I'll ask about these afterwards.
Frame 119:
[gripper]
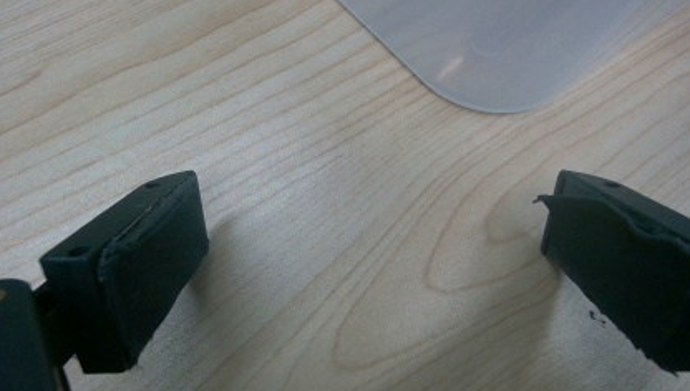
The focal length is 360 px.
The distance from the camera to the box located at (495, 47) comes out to 12.4 cm.
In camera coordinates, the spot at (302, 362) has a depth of 8.7 cm.
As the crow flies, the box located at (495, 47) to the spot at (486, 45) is 0.3 cm.
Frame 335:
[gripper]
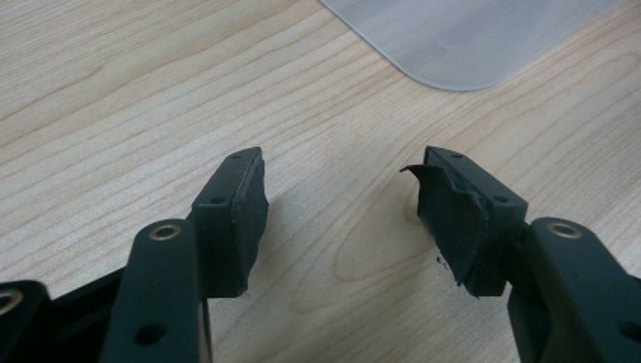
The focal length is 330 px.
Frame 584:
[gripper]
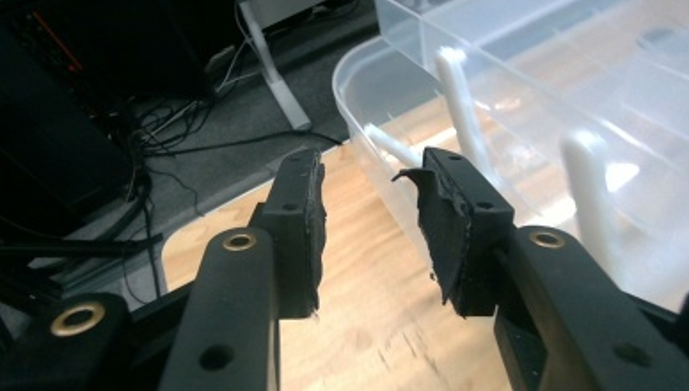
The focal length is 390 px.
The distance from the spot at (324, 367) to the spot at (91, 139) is 125.3 cm.
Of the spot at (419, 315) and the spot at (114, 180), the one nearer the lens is the spot at (419, 315).
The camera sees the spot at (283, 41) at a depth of 187.4 cm.
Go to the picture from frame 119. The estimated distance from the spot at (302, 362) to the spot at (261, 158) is 5.7 cm.
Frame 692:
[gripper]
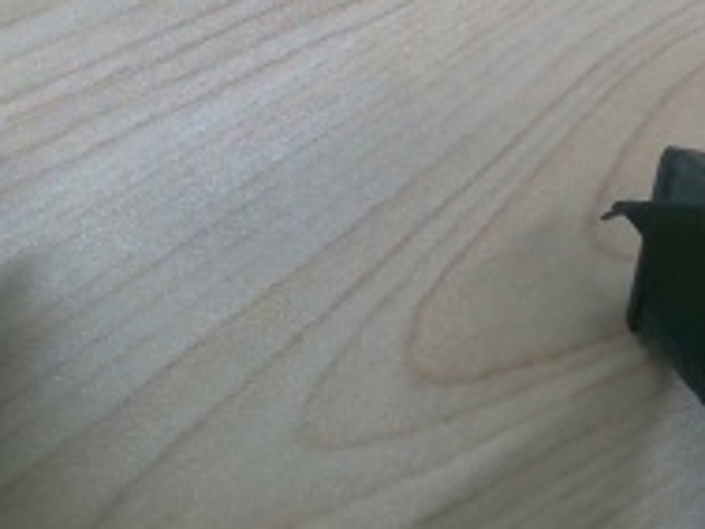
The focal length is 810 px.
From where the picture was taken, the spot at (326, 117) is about 11.2 cm away.
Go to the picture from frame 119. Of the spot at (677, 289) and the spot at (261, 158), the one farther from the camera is the spot at (261, 158).
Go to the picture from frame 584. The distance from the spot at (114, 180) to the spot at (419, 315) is 134.9 cm.
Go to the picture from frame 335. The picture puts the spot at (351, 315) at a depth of 9.6 cm.
